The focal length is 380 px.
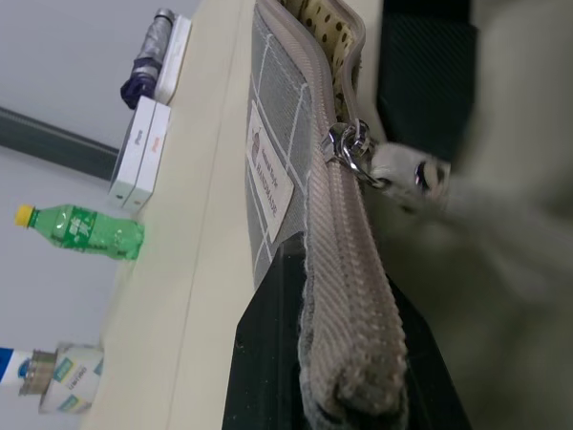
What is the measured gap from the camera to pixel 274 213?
0.377ft

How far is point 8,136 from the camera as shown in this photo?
0.79 m

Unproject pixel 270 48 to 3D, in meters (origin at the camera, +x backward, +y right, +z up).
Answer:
(-0.117, -0.005, 0.052)

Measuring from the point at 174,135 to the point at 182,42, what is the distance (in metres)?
0.25

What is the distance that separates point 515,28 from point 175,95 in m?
0.59

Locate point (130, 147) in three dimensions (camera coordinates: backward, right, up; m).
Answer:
(-0.551, -0.231, 0.100)

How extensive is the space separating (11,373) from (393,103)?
0.55 m

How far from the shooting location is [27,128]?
0.80m

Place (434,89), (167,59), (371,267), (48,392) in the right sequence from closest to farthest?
(371,267), (434,89), (48,392), (167,59)

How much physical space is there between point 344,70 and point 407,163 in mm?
50

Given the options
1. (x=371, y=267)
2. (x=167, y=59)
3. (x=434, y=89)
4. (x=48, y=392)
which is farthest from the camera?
(x=167, y=59)

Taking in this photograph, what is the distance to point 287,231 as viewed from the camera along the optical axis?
0.10m

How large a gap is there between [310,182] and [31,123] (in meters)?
0.95

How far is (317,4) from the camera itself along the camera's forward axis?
12.1 cm

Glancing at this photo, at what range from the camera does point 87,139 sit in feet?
2.88

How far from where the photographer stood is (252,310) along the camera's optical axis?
0.225 ft

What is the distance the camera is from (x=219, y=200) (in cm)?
31.4

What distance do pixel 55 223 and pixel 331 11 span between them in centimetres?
46.2

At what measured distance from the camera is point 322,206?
0.07m

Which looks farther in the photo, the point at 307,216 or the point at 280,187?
the point at 280,187

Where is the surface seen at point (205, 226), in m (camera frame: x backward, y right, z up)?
(-0.322, -0.069, -0.010)

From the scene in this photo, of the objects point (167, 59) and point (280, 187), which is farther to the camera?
point (167, 59)
